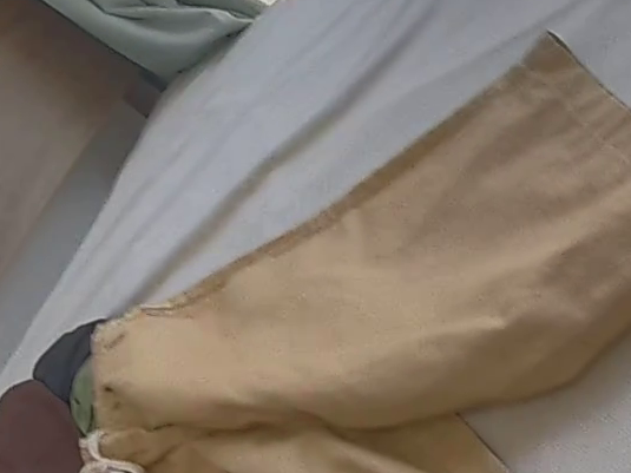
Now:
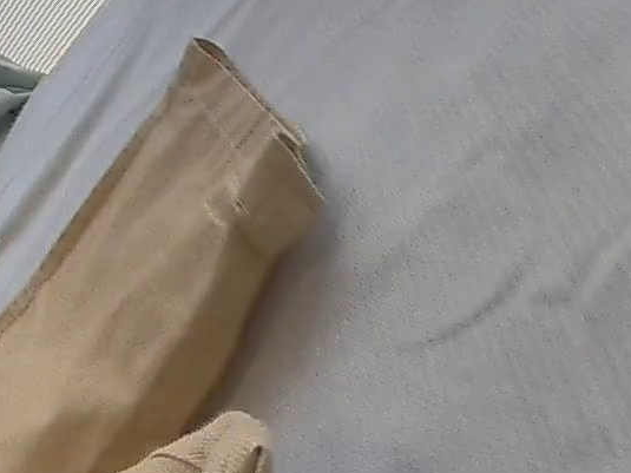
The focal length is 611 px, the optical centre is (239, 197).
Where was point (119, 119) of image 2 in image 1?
[426, 77]
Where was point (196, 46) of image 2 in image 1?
[549, 38]
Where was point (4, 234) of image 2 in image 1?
[277, 156]
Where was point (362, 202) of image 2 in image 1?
out of view
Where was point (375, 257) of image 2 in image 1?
out of view
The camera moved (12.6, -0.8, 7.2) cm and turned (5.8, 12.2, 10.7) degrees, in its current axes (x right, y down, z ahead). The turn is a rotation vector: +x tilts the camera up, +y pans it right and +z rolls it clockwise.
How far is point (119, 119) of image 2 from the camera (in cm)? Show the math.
In image 1: (426, 77)
Lens distortion: too large to triangulate
Depth by eye ≈ 47.0 cm
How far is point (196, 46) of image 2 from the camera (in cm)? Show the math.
In image 1: (549, 38)
Lens distortion: too large to triangulate
Depth by eye ≈ 34.1 cm
